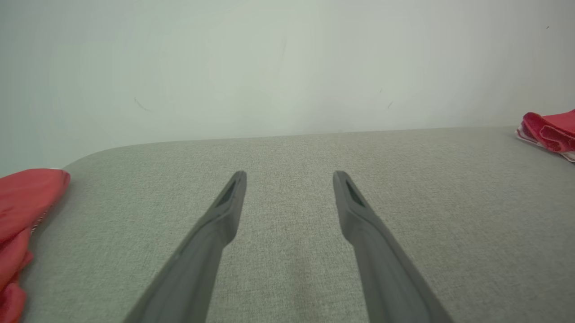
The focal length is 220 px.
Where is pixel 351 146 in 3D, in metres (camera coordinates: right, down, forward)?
(0.094, -0.036, 0.321)

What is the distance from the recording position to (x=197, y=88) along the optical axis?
449mm

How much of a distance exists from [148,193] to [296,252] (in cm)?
17.6

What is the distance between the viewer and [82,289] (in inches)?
5.77

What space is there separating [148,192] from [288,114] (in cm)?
34.7

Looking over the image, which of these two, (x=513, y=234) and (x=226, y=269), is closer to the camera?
(x=226, y=269)

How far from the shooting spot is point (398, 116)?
0.542 meters

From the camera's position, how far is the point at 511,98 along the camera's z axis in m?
0.551

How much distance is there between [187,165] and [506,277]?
0.328 m

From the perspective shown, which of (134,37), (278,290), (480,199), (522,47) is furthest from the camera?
(522,47)

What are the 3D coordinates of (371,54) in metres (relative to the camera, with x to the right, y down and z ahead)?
(0.178, -0.247, 0.454)

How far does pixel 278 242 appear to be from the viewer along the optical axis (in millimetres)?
176

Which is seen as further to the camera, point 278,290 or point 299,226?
point 299,226

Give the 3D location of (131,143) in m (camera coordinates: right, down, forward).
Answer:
(-0.364, -0.063, 0.492)

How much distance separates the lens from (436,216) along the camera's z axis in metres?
0.197

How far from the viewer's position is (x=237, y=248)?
17.2 centimetres

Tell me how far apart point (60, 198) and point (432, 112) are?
0.730m

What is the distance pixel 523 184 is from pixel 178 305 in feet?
1.170

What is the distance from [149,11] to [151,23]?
18 mm

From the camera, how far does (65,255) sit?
170 millimetres

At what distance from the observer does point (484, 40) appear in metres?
0.461

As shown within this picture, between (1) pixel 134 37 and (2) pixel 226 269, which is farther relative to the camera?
(1) pixel 134 37

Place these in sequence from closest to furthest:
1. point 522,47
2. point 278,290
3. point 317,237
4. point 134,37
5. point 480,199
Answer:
point 278,290 → point 317,237 → point 480,199 → point 134,37 → point 522,47
